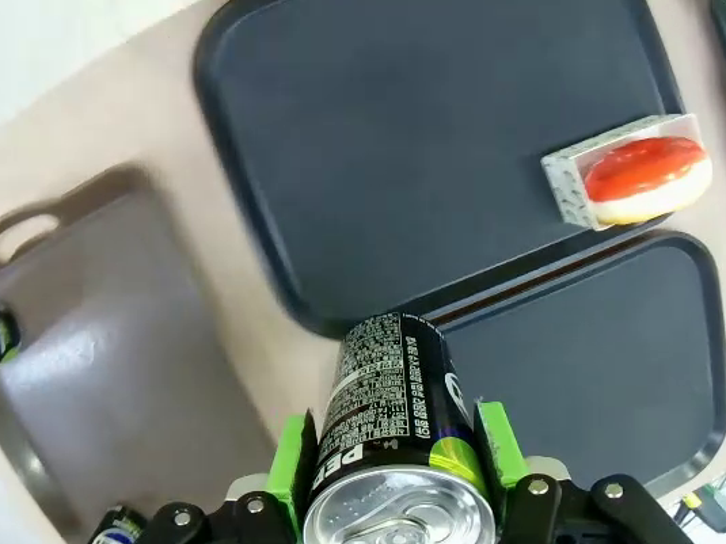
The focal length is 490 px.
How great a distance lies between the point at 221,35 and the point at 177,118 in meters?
0.068

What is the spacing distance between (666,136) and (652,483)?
341mm

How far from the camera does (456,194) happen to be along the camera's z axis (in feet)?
1.116

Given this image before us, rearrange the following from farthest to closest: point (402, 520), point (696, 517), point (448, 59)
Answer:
1. point (696, 517)
2. point (448, 59)
3. point (402, 520)

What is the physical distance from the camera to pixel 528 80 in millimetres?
322

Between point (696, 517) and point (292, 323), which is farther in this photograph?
point (696, 517)

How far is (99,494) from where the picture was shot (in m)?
0.396

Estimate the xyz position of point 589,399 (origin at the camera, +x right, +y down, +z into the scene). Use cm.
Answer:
(19.2, 10.7, 37.6)

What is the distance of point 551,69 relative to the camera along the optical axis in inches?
12.61

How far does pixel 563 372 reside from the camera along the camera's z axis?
370 mm

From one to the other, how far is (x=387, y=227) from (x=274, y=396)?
159mm

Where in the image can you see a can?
[390,387]

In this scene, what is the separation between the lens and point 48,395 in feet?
1.227

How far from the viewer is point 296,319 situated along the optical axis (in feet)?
1.170

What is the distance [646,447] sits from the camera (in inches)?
15.31

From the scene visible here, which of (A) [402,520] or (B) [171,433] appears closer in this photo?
(A) [402,520]

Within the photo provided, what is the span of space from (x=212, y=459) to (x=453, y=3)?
406mm

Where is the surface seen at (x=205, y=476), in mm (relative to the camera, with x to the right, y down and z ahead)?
(-140, 176, 388)
